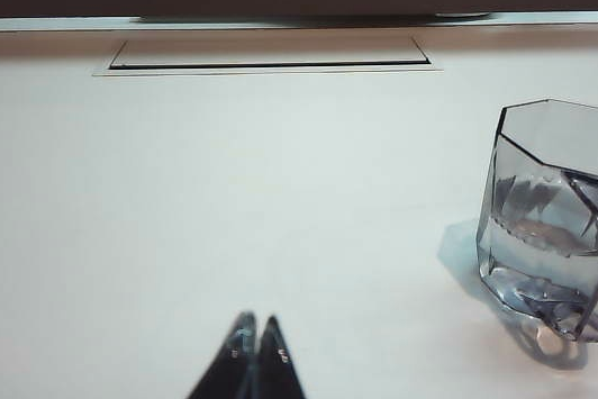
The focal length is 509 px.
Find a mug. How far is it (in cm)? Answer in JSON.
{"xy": [569, 218], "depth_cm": 23.3}
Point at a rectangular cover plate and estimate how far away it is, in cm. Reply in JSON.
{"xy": [272, 52], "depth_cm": 63.8}
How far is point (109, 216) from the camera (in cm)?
36.2
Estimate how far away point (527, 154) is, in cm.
24.3
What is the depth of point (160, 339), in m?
0.274
